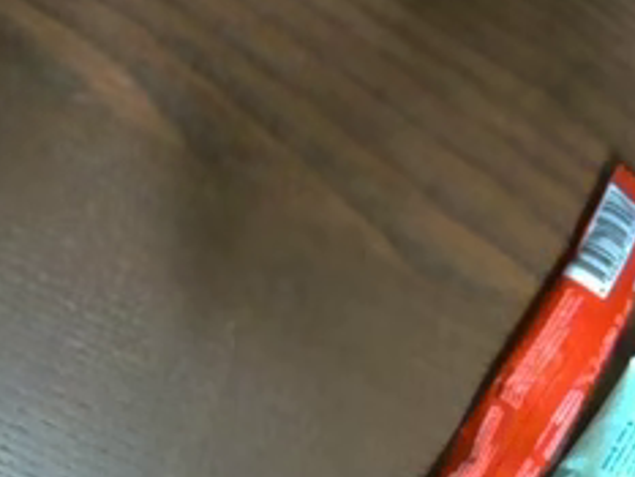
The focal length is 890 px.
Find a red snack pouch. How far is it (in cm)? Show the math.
Location: (524, 415)
Endpoints: (492, 386), (569, 432)
Span in pixels = sqrt((569 - 492)^2 + (432 - 386)^2) = 90 px
Actual span: about 2.8 cm
Distance from the camera = focal length * actual span / span in pixels = 890 * 2.8 / 90 = 27.7 cm
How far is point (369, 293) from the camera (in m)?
0.267
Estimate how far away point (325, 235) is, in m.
0.264
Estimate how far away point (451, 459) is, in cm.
27.3
